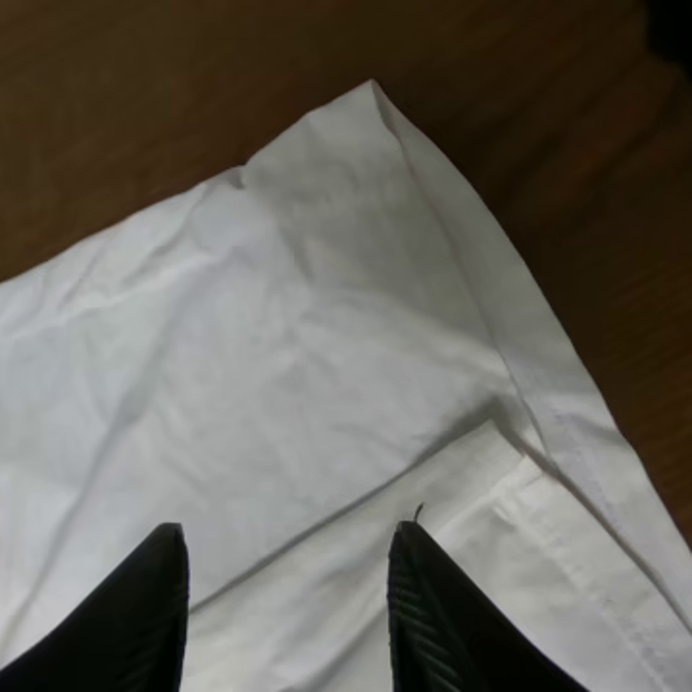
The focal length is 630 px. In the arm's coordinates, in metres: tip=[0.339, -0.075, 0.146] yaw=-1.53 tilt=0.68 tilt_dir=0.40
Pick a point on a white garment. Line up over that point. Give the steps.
White garment: at (206, 375)
Spot straight below the gripper: (399, 512)
Offset right in the image ≈ -0.081 m
Offset up in the image ≈ 0.055 m
Image right, in the arm's axes = (cos(yaw), sin(yaw)) = (cos(-1.53), sin(-1.53)) = (0.041, -0.999)
Image up, in the arm's axes = (-sin(yaw), cos(yaw)) = (0.999, 0.041)
Move = offset right × image right + offset up × image up = -0.081 × (0.041, -0.999) + 0.055 × (0.999, 0.041) = (0.052, 0.083) m
Goal = tip + move = (0.339, -0.075) + (0.052, 0.083) = (0.391, 0.008) m
Length of the move = √(0.052² + 0.083²) = 0.098 m
Lined up to begin with (within 0.02 m)? 0.098 ≥ 0.02, so no
